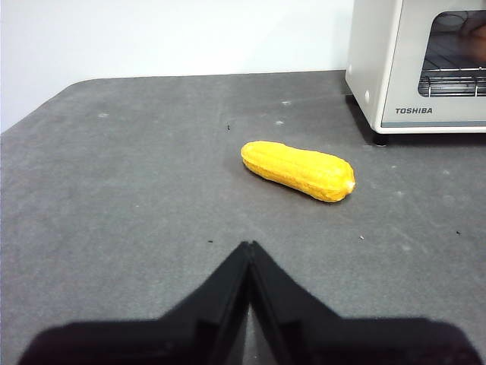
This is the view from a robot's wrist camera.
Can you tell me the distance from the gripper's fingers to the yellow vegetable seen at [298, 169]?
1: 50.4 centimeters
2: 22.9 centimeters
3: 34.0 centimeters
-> 2
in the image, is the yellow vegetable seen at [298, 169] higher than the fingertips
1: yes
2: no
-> 1
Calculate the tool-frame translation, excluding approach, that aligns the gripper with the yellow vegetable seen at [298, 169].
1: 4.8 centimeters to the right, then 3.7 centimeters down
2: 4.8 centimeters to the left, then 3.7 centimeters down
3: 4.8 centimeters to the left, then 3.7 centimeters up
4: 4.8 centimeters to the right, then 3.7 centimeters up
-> 1
